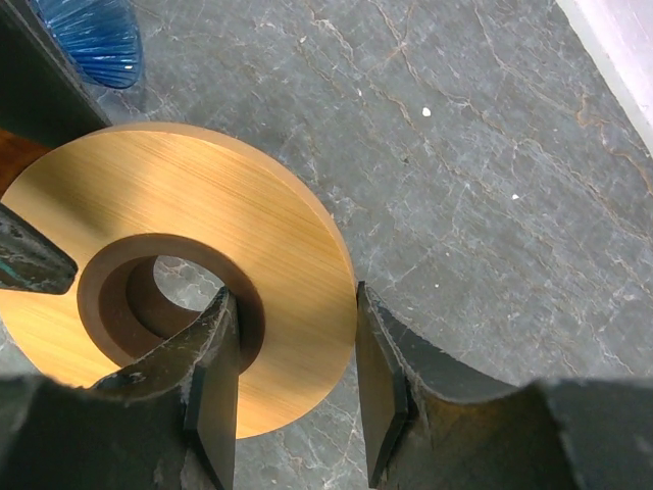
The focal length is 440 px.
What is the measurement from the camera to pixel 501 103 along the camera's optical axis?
14.20 inches

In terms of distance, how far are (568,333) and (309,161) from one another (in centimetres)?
24.8

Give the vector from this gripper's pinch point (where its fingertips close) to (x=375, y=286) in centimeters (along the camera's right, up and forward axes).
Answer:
(4.6, -1.4, 18.9)

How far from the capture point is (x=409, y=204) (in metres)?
0.345

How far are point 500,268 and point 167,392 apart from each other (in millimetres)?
331

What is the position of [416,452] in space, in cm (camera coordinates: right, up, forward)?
(1.2, -2.9, 6.1)

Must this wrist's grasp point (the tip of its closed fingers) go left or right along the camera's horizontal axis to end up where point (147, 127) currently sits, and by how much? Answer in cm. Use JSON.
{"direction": "left", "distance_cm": 4.0}

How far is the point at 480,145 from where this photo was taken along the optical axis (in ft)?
1.168

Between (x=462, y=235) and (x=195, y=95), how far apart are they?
0.231 meters

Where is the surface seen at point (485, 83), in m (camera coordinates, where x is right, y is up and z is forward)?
(0.127, 0.130, 0.359)

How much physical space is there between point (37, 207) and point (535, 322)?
0.348 meters

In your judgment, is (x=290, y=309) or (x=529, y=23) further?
(x=529, y=23)

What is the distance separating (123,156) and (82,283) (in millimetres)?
45

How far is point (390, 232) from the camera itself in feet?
1.121

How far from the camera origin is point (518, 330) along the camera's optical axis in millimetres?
354

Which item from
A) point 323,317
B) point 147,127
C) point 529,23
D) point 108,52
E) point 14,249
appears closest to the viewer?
point 14,249

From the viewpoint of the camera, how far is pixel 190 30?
0.326 meters

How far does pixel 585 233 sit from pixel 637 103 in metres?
0.120

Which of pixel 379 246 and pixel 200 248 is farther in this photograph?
pixel 379 246

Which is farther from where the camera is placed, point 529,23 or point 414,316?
point 529,23

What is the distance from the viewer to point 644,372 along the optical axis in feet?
1.208

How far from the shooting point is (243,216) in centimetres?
12.3

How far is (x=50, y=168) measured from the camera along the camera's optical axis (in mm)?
118

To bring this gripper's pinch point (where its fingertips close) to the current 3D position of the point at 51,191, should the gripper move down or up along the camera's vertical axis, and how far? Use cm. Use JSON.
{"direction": "up", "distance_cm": 3.2}

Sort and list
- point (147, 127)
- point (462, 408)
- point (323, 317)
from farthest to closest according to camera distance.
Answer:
point (323, 317) > point (147, 127) > point (462, 408)

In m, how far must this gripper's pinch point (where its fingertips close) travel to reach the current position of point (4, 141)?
0.184

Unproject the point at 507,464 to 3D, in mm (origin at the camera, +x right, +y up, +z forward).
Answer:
(17, -21, 42)
